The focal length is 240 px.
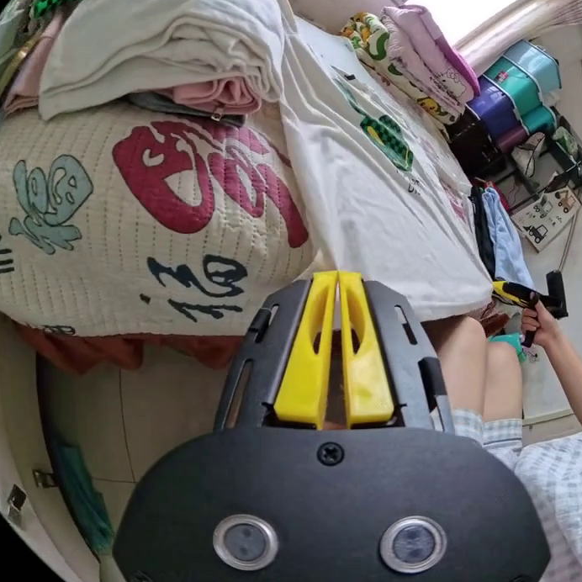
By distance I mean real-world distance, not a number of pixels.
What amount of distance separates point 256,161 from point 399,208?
0.908 ft

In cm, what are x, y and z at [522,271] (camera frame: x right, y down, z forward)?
(89.7, -5.7, 62.9)

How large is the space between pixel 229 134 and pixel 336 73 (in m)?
0.599

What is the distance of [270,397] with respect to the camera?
0.228 feet

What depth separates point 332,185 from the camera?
0.303 m

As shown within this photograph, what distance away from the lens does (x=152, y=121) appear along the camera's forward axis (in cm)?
18.8

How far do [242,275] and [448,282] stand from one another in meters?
0.390

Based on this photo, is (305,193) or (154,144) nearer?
(154,144)

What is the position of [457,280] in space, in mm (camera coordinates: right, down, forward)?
(356, -17, 424)

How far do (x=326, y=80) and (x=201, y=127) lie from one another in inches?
12.45

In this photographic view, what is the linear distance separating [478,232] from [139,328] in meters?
1.052

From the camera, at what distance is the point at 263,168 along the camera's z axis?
256 millimetres

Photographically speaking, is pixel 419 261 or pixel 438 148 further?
pixel 438 148

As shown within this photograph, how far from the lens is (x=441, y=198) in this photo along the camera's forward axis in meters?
0.570

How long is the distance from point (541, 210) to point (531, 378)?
179.7 centimetres

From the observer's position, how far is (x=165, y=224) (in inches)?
7.64

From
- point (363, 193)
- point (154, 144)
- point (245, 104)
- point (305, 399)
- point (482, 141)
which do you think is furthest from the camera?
point (482, 141)

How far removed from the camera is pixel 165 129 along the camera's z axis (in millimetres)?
194

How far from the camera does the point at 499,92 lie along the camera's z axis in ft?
3.444

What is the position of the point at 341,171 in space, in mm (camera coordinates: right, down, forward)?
(74, -182, 326)

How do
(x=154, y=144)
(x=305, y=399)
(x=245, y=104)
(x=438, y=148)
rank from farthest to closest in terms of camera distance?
1. (x=438, y=148)
2. (x=245, y=104)
3. (x=154, y=144)
4. (x=305, y=399)

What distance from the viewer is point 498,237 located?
63.3cm

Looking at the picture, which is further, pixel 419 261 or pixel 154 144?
pixel 419 261
